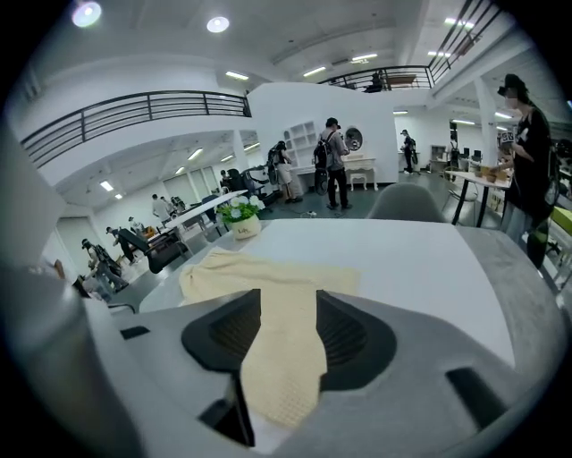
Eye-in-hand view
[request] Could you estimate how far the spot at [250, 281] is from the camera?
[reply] ~300 mm
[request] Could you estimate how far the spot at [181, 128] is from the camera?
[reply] ~2294 mm
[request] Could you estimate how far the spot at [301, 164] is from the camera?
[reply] ~3786 mm
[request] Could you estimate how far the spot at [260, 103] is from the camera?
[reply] ~3432 mm
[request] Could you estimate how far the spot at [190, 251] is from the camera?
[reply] ~1425 mm
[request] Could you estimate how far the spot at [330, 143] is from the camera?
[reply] ~1885 mm
